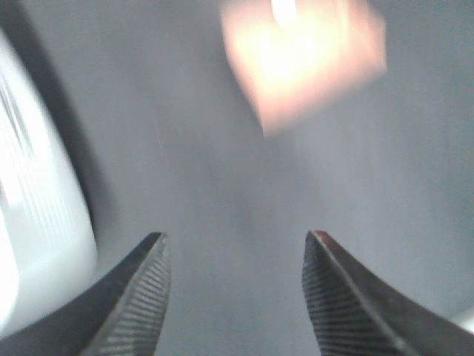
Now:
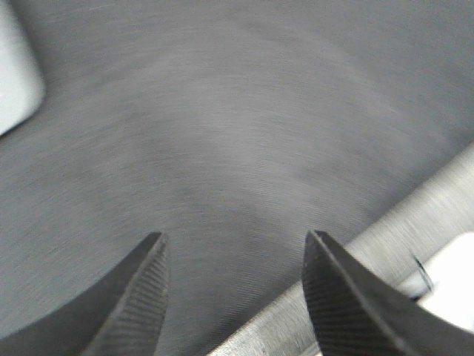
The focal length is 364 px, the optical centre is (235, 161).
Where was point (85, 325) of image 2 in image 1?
on the gripper
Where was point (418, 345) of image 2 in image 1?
on the gripper
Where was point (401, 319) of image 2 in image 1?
on the gripper
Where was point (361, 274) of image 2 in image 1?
on the gripper
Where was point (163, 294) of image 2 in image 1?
on the gripper
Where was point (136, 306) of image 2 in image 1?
on the gripper
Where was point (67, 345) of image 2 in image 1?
on the gripper
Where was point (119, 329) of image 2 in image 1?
on the gripper
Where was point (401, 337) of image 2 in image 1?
on the gripper
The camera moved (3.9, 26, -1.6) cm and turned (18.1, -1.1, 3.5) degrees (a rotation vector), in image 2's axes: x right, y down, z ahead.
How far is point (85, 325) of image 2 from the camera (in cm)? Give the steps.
In image 1: it moves with the camera, so can't triangulate
Estimated depth ≈ 6.8 cm
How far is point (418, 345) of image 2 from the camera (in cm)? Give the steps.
In image 1: it moves with the camera, so can't triangulate
Estimated depth ≈ 6.1 cm
